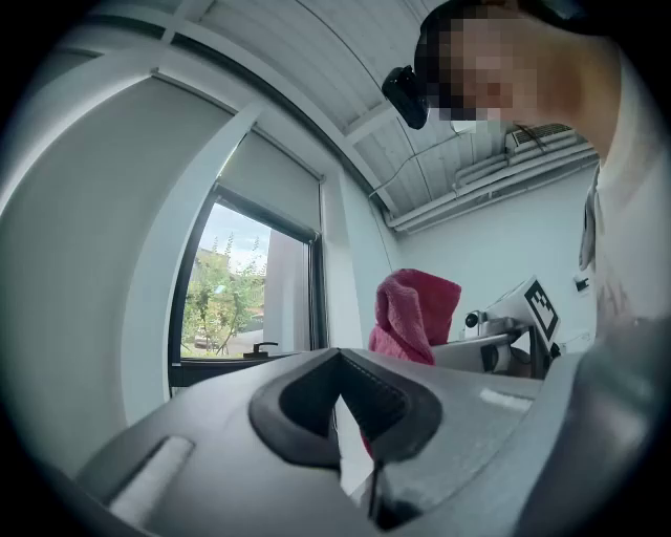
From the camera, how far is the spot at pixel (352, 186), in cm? 145.0 centimetres
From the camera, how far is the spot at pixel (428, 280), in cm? 11.4 centimetres
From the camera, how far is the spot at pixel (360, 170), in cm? 147.4 centimetres
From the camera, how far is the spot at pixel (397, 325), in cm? 9.7 centimetres
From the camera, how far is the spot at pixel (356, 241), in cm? 108.9 centimetres
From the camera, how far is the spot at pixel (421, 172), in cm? 167.3 centimetres
